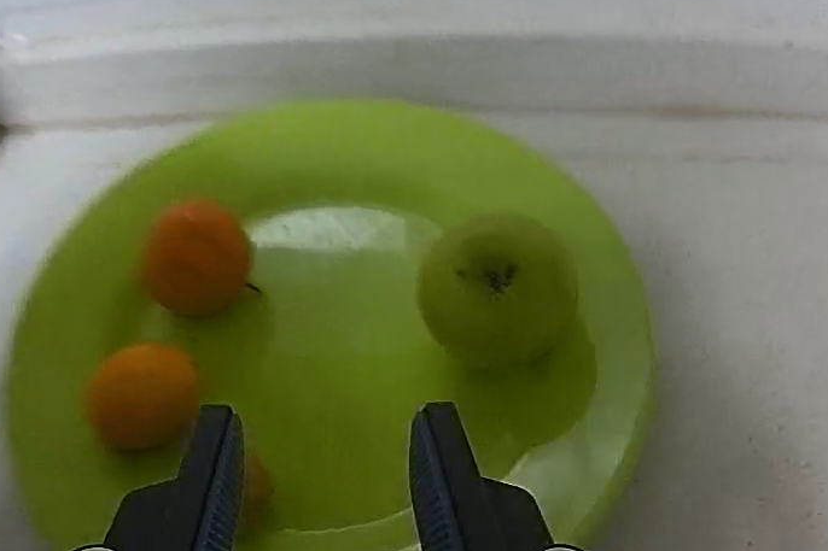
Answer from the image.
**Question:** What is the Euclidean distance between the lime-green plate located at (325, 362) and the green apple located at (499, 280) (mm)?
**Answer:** 71 mm

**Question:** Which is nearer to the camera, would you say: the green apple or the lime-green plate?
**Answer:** The green apple

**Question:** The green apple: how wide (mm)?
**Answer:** 48 mm

